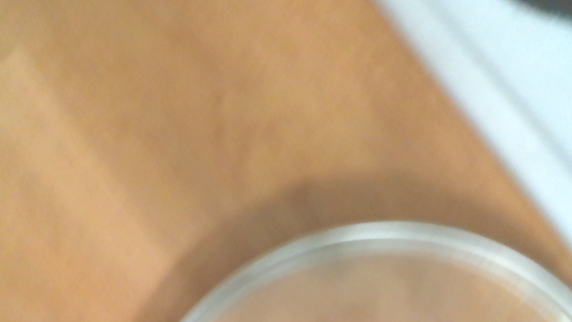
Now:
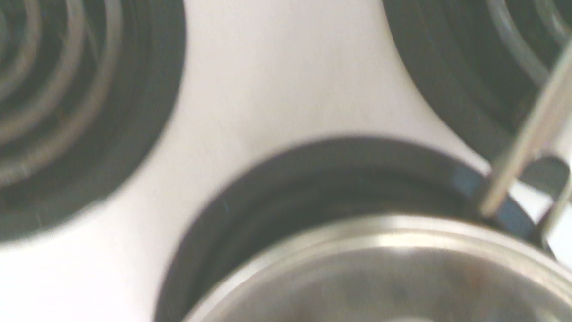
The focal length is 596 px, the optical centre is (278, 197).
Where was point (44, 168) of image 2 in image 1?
out of view
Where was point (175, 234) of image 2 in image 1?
out of view
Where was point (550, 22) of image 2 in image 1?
out of view
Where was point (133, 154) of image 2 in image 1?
out of view
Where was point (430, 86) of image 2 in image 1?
out of view
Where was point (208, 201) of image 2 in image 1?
out of view
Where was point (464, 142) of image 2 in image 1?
out of view
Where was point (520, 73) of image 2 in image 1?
out of view
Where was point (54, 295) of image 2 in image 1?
out of view
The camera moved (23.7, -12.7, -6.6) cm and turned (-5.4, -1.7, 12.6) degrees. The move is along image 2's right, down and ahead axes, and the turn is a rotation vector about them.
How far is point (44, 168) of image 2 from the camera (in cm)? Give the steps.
Match in image 1: out of view, so can't triangulate
Estimated depth ≈ 26.8 cm
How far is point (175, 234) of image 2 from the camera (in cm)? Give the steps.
Match in image 1: out of view, so can't triangulate
Estimated depth ≈ 27.4 cm
